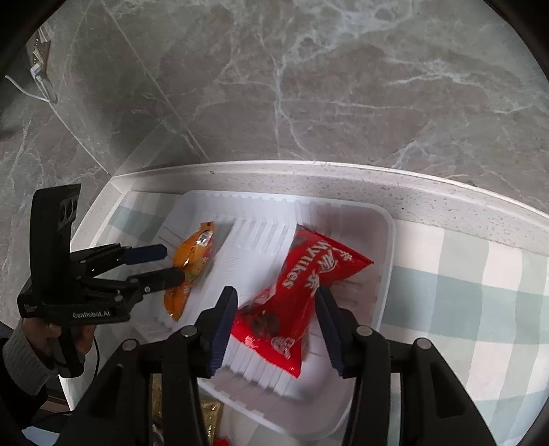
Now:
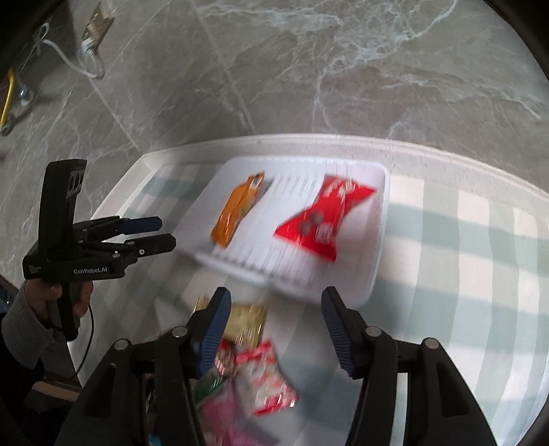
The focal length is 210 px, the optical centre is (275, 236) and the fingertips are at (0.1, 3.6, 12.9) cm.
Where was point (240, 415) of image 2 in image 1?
out of view
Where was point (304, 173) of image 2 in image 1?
[271, 216]
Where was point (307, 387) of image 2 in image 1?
out of view
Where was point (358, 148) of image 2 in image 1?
[347, 181]
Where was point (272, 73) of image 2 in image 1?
[208, 76]
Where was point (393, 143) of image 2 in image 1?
[402, 173]
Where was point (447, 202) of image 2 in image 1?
[472, 261]
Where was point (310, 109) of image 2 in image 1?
[271, 124]
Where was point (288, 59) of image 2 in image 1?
[225, 50]
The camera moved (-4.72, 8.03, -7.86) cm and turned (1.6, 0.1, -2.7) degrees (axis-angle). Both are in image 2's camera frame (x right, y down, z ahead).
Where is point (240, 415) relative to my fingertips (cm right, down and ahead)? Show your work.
In image 1: out of view, so can't triangulate
Estimated depth ≈ 14.9 cm
Right of the camera ≈ -3.5 cm
Down from the camera ≈ 17.7 cm
From the fingertips = (right, down, depth) - fingertips = (-3.5, 17.7, 14.9) - (0.1, 3.6, 12.9) = (-3.6, 14.1, 2.0) cm
Between the fingers? no
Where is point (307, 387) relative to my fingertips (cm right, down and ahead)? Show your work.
In image 1: out of view, so can't triangulate
Estimated depth ≈ 15.8 cm
Right of the camera ≈ 3.0 cm
Down from the camera ≈ 14.1 cm
From the fingertips = (right, down, depth) - fingertips = (3.0, 14.1, 15.8) - (0.1, 3.6, 12.9) = (2.9, 10.5, 2.9) cm
Between the fingers? no
